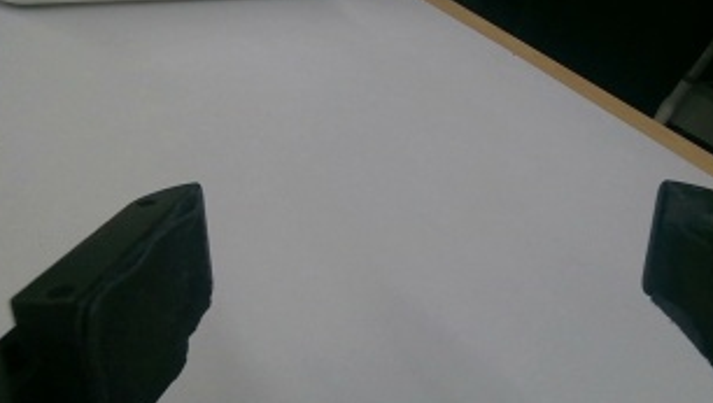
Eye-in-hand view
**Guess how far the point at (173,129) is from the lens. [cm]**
26

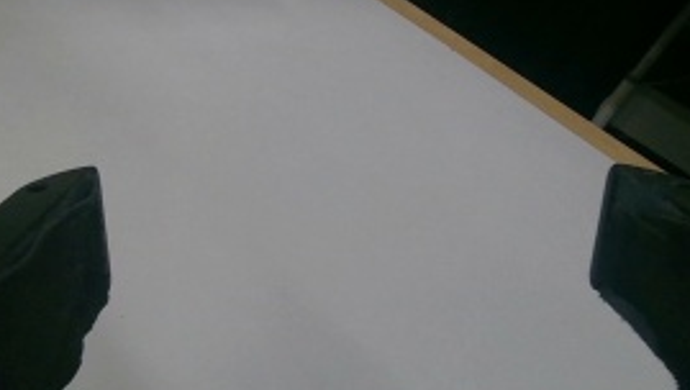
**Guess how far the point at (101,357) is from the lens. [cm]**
18

